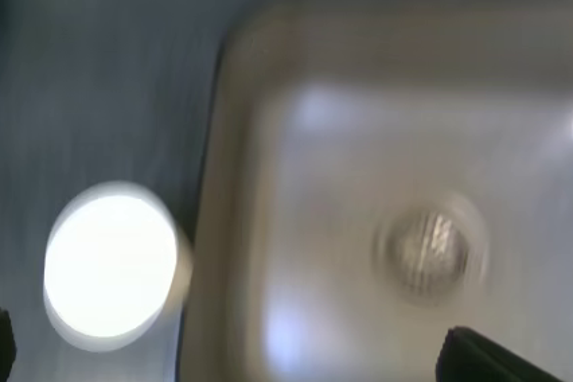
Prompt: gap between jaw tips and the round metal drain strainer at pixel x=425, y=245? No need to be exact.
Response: 29 cm

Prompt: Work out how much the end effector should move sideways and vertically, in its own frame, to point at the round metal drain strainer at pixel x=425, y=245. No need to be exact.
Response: 15 cm right, 12 cm down

